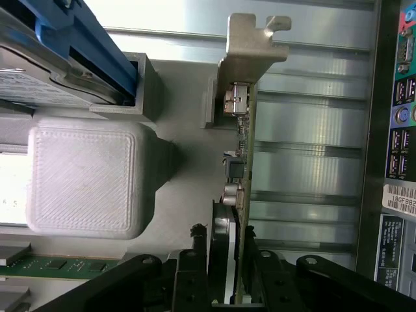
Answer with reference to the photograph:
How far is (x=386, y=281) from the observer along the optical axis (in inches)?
7.67

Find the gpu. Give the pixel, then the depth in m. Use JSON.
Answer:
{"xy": [242, 162], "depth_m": 0.128}

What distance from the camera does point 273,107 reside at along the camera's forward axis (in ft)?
0.668

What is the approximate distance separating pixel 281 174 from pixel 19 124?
0.206 metres

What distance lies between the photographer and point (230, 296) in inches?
4.91

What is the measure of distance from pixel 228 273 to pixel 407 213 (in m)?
0.132

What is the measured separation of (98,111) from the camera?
159mm

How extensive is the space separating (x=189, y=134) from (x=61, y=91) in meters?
0.094

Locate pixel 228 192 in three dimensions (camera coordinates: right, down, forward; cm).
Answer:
(1.2, 1.8, 13.7)

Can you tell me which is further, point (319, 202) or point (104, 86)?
point (319, 202)

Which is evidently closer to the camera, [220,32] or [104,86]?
[104,86]

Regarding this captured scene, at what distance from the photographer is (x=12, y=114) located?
188mm

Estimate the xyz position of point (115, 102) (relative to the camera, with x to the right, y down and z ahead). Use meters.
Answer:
(-0.056, -0.034, 0.155)

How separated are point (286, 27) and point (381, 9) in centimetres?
16.6

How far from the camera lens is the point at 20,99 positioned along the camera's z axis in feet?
0.540

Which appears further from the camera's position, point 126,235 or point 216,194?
point 216,194

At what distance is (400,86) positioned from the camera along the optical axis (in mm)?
181

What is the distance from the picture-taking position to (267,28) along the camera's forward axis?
7.7cm
